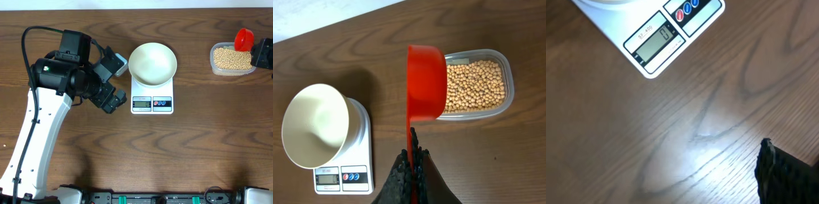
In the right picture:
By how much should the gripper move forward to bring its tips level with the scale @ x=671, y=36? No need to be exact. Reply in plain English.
The scale @ x=671, y=36 lies ahead of the gripper tips, along the gripper axis, by 23 centimetres.
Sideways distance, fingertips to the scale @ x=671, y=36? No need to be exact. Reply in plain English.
In the left-right direction, the scale @ x=671, y=36 is displaced from the claw by 3 centimetres right.
